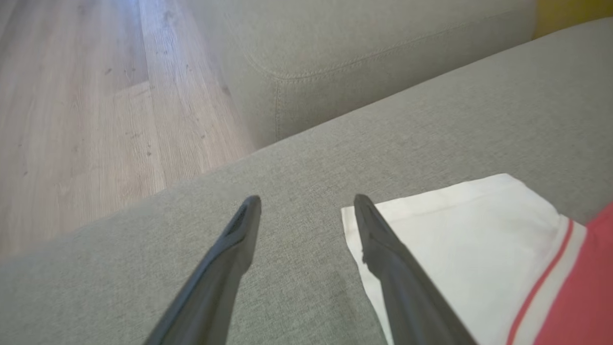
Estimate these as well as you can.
- Find the depth of the point at (345,56). In inches, please.
= 12.8
- Give me the range from the camera to the point at (315,183). In inches, please.
= 7.7
- Judging from the image, how far is the point at (136,153) from the point at (198,308), in inches?
= 30.8
